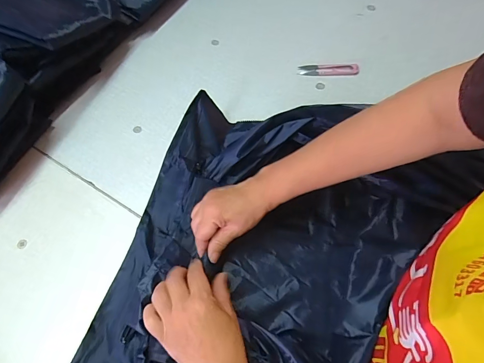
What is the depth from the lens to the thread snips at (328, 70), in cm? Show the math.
Opposite edges: (297, 71), (359, 70)
Real size parallel to the image plane ≈ 11.1 cm
Apparent size = √((359 - 297)² + (71 - 70)²) = 62 px
Focal length ≈ 320 px
Depth = focal length × real size / apparent size = 320 × 11.1 / 62 = 57.3 cm
